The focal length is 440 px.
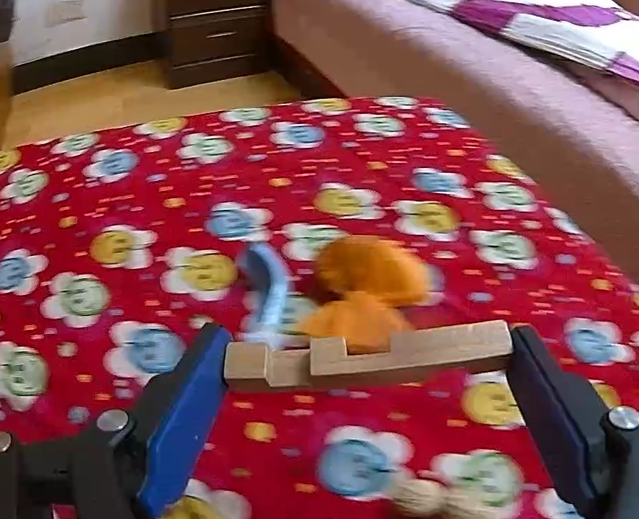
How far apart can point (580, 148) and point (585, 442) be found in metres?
0.750

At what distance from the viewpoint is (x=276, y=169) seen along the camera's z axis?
30.8cm

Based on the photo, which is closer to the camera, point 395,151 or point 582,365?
point 582,365

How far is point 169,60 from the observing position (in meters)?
1.448

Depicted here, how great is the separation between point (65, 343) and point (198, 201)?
0.126 meters

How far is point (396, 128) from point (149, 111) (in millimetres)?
1299

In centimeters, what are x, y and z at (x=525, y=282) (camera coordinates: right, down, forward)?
(12.3, 1.6, 24.8)

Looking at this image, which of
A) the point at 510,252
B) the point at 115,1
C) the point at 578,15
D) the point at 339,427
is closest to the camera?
the point at 339,427

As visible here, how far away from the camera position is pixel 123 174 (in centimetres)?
29.2

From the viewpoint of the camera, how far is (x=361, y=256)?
0.731 ft

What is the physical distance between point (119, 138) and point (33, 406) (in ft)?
0.731

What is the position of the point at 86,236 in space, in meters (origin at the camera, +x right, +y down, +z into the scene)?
(-0.146, -0.011, 0.250)

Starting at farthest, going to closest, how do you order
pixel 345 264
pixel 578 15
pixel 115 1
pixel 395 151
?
pixel 115 1 → pixel 578 15 → pixel 395 151 → pixel 345 264

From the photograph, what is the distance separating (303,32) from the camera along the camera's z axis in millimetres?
1316

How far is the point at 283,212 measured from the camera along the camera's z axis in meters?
0.279

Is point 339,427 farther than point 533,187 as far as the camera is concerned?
No

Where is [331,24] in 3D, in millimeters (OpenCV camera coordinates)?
(21, -684, 1173)

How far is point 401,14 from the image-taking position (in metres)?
0.996

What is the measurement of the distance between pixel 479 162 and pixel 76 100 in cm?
162.1

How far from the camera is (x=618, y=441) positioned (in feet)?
0.207

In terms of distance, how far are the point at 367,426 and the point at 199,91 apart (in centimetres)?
156.9

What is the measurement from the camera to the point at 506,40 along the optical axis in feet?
3.031

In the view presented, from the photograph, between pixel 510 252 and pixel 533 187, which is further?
pixel 533 187
